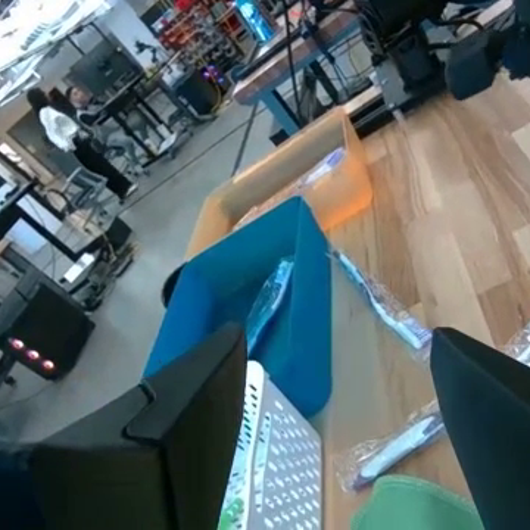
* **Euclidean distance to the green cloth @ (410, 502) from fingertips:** 21.4 centimetres
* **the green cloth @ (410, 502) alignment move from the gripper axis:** right: 5.1 centimetres / down: 17.0 centimetres
